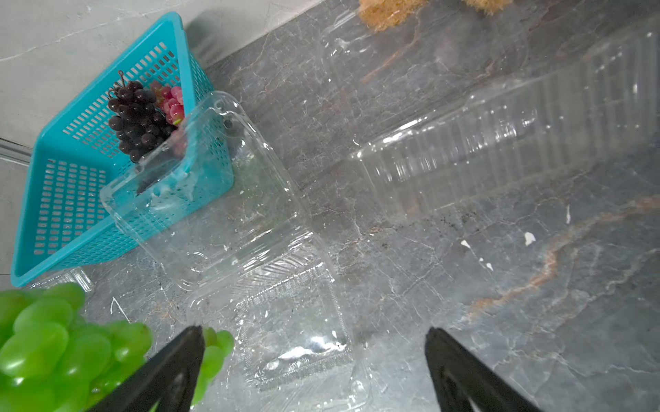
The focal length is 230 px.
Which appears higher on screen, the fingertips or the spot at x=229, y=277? The spot at x=229, y=277 is higher in the image.
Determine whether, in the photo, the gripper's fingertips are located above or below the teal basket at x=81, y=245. In the photo, the gripper's fingertips are below the teal basket at x=81, y=245.
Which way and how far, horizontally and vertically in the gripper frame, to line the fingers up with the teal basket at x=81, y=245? The gripper should go 0.282 m left and 0.073 m down.
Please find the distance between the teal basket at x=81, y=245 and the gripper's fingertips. 0.332 m from the fingertips.
